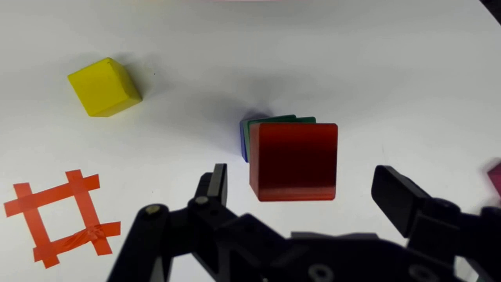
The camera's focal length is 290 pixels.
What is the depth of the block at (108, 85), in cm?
31.1
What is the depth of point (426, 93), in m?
0.40
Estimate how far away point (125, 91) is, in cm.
31.0
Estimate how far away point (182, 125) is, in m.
0.36
